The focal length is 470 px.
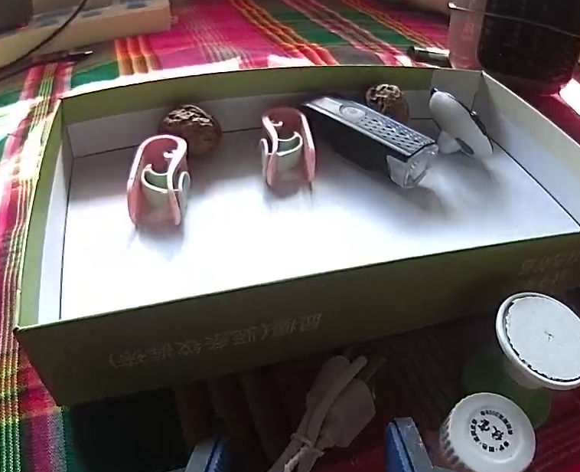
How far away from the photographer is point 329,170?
221 millimetres

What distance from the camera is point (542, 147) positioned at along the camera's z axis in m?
0.23

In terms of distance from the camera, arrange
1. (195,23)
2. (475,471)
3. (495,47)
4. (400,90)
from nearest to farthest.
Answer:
1. (475,471)
2. (400,90)
3. (495,47)
4. (195,23)

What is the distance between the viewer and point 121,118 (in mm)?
219

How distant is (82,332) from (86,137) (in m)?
0.14

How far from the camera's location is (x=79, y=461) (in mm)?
113

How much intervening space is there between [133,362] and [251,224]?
0.08 m

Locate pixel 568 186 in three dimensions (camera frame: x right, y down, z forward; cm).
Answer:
(14.2, -3.0, 21.4)

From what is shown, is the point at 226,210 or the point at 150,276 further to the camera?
the point at 226,210

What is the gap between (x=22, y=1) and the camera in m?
0.35

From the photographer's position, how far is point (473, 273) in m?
0.14

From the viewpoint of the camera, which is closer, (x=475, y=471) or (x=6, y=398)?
(x=475, y=471)

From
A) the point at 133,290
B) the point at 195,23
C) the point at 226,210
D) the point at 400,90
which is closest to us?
the point at 133,290

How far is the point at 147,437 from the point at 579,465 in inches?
5.35

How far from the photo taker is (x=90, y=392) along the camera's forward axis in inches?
4.72

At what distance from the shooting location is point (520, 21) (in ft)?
0.99

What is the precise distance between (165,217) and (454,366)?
0.402ft

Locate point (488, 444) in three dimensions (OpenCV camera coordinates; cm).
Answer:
(5.2, 5.2, 10.6)

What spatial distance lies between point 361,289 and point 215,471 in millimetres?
62

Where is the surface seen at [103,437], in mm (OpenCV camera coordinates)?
(-55, 56, 120)

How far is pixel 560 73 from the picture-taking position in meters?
0.33

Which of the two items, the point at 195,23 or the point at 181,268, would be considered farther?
the point at 195,23

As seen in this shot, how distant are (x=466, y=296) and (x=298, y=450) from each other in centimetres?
7.4
